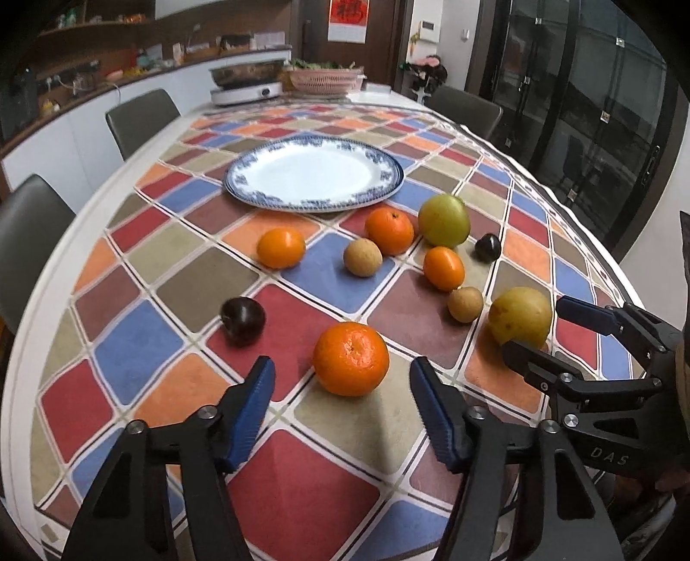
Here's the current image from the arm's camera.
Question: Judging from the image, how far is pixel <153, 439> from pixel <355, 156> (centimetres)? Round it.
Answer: 38cm

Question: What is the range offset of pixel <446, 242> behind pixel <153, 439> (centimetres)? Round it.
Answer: 15cm

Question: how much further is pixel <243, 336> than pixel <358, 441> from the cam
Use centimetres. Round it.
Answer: 2cm

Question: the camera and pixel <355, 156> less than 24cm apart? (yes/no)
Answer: no

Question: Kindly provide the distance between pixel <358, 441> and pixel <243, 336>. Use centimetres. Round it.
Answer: 9cm

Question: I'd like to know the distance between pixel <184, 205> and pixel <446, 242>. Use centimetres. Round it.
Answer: 28cm

